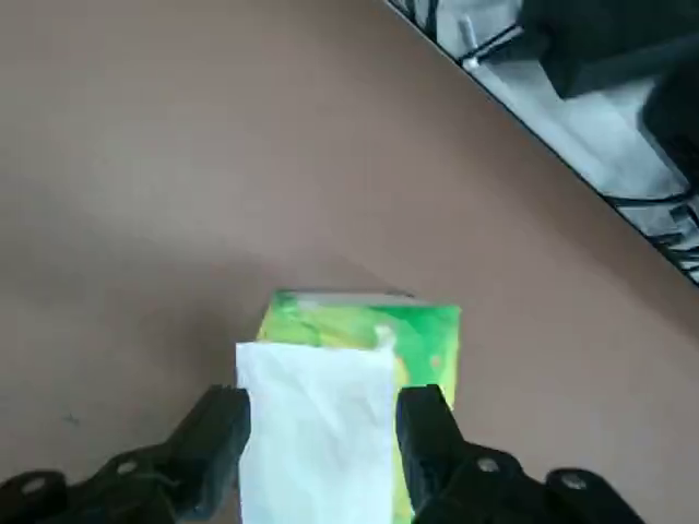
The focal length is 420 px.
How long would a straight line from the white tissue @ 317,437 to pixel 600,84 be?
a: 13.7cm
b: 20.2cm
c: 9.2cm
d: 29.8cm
d: 29.8cm

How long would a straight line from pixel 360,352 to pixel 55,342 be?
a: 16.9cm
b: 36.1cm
a: 16.9cm

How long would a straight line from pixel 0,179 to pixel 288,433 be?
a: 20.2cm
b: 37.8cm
a: 20.2cm

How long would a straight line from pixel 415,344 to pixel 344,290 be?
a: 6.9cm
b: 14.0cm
a: 6.9cm

